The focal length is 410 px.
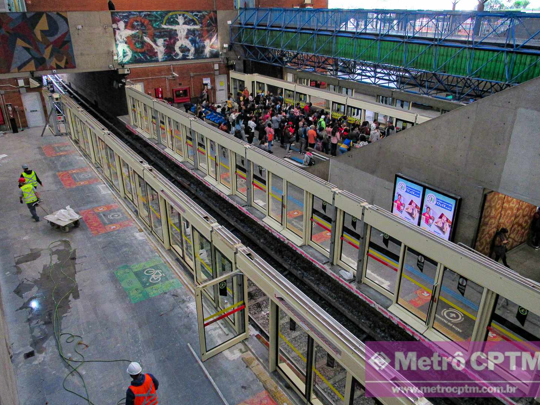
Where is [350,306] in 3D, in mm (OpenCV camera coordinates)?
(1890, 2440, 9620)

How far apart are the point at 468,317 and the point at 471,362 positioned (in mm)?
1665

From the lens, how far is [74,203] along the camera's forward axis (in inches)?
535

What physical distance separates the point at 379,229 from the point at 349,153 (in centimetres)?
536

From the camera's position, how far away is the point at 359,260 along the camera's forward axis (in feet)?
31.7

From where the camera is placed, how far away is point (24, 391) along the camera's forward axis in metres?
6.76

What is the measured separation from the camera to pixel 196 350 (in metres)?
7.49

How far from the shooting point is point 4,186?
15367mm

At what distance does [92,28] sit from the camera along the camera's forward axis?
25509 mm

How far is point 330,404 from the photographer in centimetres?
612

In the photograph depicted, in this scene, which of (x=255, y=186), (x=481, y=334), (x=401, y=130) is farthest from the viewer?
(x=255, y=186)

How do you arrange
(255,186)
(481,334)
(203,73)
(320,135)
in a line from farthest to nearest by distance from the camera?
(203,73), (320,135), (255,186), (481,334)

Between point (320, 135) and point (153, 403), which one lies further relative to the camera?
point (320, 135)

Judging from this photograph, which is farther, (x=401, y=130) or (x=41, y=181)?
(x=41, y=181)

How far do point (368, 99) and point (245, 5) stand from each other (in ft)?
37.8

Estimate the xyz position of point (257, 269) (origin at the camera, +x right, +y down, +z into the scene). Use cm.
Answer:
(-21, 109, 666)

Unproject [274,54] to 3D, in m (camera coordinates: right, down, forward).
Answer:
(0.31, -10.83, 29.99)

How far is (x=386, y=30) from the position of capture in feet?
62.4

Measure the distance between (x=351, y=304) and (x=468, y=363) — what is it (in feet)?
9.42

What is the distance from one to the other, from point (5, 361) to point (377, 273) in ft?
25.6

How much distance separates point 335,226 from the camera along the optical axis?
33.1 feet

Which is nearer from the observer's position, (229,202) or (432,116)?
(229,202)

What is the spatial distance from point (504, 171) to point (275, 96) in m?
18.8
